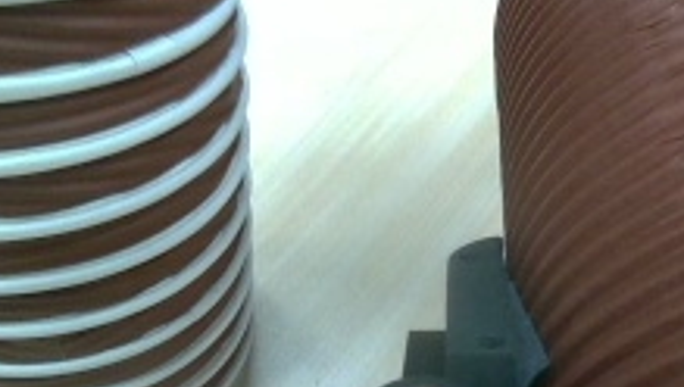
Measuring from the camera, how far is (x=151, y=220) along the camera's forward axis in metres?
0.14

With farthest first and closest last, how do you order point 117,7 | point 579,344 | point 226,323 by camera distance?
point 226,323 → point 117,7 → point 579,344

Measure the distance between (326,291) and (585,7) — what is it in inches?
6.00

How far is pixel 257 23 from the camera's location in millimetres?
346

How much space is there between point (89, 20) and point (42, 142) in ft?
0.07

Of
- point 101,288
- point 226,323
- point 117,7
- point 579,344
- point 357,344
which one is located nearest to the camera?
point 579,344

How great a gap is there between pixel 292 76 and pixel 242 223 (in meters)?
0.15

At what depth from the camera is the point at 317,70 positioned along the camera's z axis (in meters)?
0.32

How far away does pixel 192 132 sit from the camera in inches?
5.33

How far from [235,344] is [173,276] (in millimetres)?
48

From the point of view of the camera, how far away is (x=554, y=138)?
0.09 metres

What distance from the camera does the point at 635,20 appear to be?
0.09 m

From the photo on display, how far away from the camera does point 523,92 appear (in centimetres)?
11.5

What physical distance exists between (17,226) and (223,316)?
0.225 feet

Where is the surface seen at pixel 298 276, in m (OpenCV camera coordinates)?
(-0.014, 0.029, 0.237)

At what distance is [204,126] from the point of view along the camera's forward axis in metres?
0.14

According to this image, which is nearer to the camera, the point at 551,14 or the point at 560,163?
the point at 560,163

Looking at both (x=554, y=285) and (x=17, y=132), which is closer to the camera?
(x=554, y=285)

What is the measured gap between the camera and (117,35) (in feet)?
0.36

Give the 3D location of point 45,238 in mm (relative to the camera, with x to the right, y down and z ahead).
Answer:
(-51, 8, 130)

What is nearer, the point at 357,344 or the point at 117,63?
the point at 117,63

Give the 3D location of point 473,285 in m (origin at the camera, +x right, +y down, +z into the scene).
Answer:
(0.019, 0.013, 0.094)
